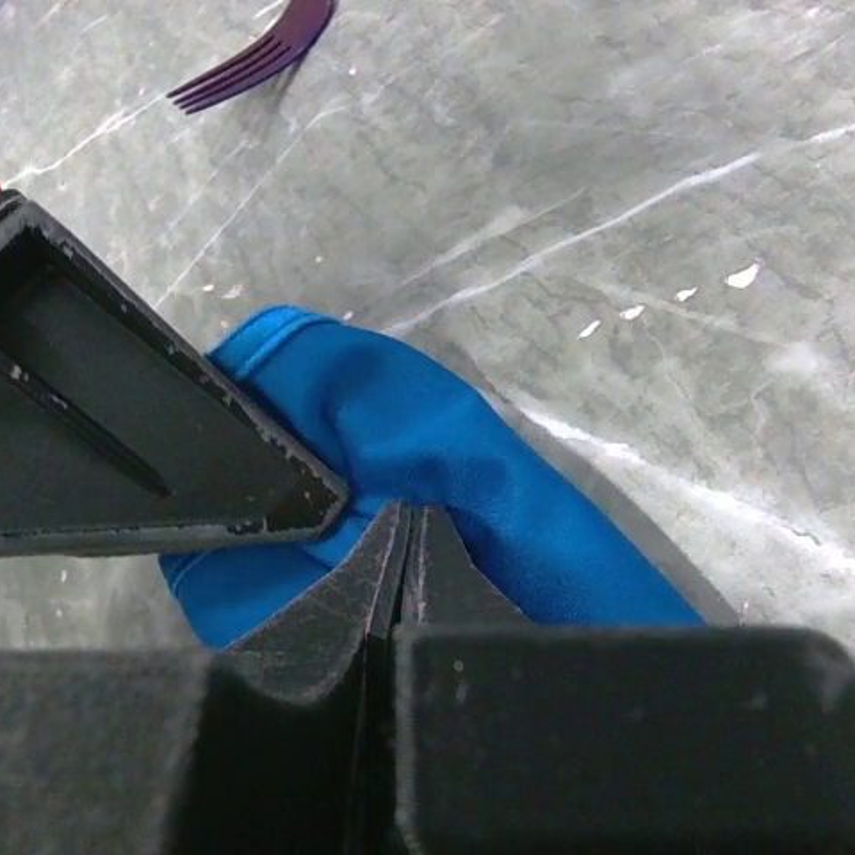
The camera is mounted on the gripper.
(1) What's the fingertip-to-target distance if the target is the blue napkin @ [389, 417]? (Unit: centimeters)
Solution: 2.2 cm
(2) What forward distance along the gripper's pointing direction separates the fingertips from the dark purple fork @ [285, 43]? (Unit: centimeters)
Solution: 16.3 cm
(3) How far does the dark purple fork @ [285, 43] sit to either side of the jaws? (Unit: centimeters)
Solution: left 4.6 cm
